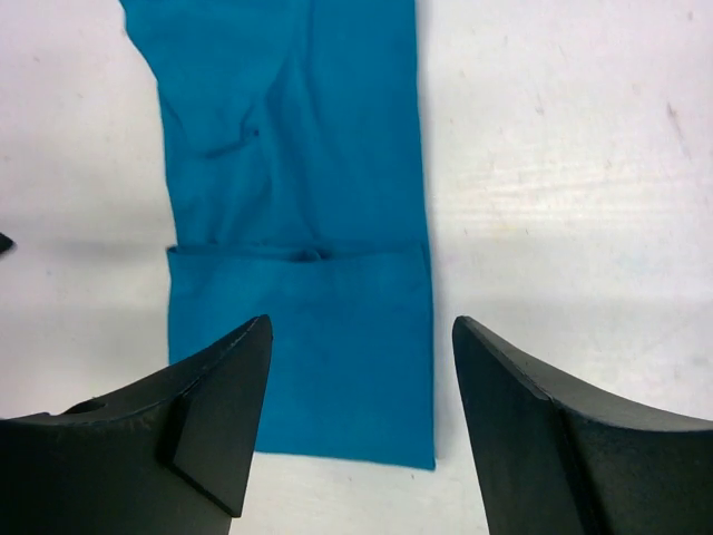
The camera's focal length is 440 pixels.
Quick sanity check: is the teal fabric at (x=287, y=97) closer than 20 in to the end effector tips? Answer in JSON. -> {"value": true}
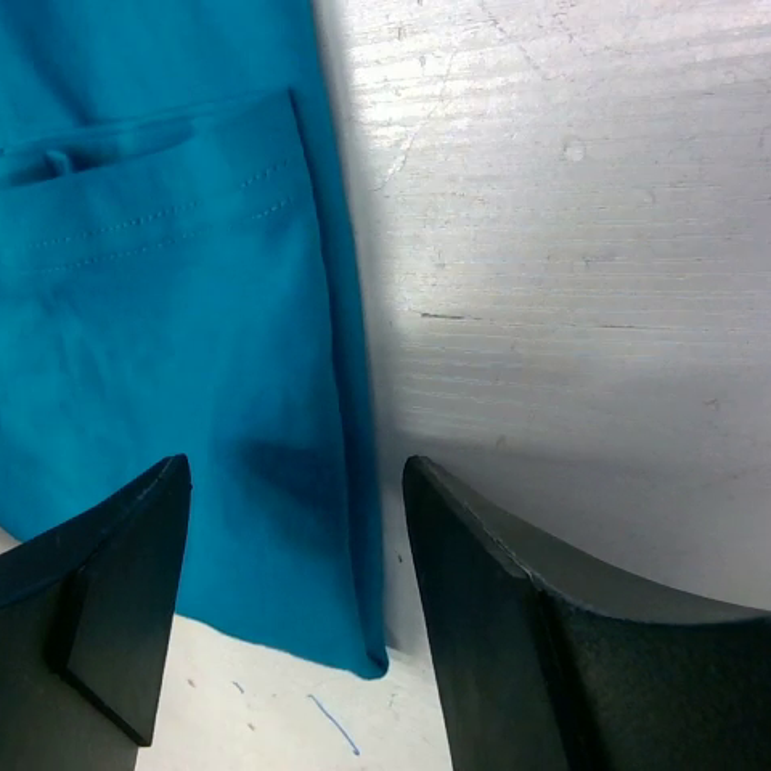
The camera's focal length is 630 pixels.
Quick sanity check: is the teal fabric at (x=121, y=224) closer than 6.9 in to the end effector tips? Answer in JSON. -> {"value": true}
